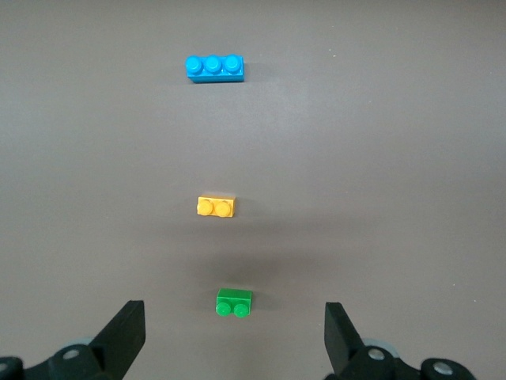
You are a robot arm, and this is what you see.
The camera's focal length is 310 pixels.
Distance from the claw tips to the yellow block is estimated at 0.370 meters.
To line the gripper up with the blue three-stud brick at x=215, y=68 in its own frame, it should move 0.056 meters to the left and 0.238 meters up.
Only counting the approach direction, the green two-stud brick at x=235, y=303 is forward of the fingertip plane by 0.381 meters.
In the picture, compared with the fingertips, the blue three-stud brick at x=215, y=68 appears higher.
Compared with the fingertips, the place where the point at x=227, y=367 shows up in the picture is lower.
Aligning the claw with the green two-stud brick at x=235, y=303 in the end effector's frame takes 0.027 meters to the left and 0.173 meters down.
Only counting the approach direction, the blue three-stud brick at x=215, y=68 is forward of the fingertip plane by 0.362 meters.
